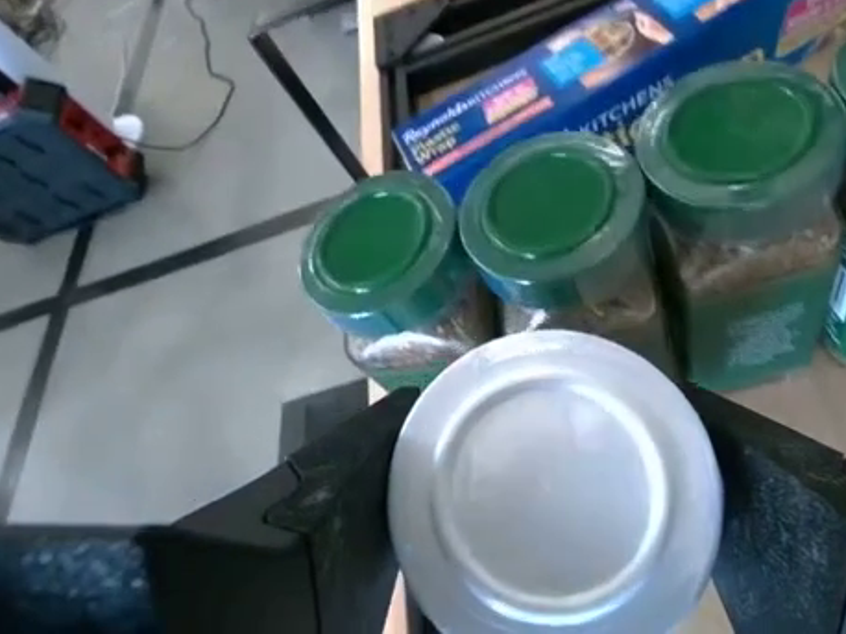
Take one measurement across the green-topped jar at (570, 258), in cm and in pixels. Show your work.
Real size ≈ 3.9 cm
Edge pixels: (482, 273), (650, 246)
Apparent size = sqrt((650 - 482)^2 + (273 - 246)^2) = 170 px
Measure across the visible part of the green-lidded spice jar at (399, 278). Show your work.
Real size ≈ 3.8 cm
Edge pixels: (333, 322), (457, 241)
Apparent size = sqrt((457 - 333)^2 + (322 - 241)^2) = 148 px
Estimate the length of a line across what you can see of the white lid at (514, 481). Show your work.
Real size ≈ 4.3 cm
Edge pixels: (390, 483), (719, 480)
Apparent size = sqrt((719 - 390)^2 + (483 - 480)^2) = 329 px
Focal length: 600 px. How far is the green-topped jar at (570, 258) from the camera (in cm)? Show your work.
Distance = focal length * real size / apparent size = 600 * 3.9 / 170 = 13.8 cm
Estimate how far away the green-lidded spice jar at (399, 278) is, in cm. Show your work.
Distance = focal length * real size / apparent size = 600 * 3.8 / 148 = 15.4 cm
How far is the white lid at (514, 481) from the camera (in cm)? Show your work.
Distance = focal length * real size / apparent size = 600 * 4.3 / 329 = 7.8 cm
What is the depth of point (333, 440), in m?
0.08
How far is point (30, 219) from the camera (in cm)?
201.6
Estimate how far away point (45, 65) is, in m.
2.02
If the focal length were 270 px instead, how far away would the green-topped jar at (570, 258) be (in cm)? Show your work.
Distance = focal length * real size / apparent size = 270 * 3.9 / 170 = 6.2 cm
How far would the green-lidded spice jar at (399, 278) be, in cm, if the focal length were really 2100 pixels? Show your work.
Distance = focal length * real size / apparent size = 2100 * 3.8 / 148 = 53.9 cm
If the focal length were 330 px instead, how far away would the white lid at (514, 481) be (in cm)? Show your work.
Distance = focal length * real size / apparent size = 330 * 4.3 / 329 = 4.3 cm
